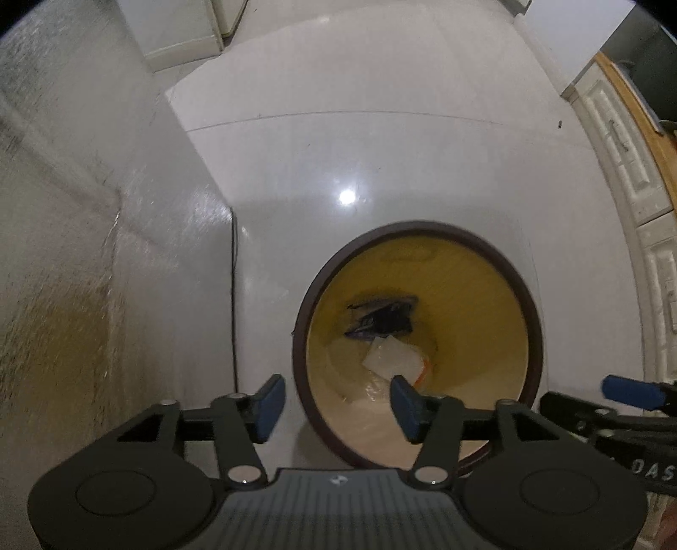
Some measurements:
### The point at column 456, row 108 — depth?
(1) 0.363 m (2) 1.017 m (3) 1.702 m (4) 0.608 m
4

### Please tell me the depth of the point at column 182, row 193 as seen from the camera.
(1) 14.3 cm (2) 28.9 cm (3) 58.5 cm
2

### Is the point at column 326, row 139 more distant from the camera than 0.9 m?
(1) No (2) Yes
1

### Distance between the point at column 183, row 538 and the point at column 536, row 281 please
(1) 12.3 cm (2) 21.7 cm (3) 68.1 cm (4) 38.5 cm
3

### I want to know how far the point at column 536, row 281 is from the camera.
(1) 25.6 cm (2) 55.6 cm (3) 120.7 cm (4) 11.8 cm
2

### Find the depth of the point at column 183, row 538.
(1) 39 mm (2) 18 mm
1

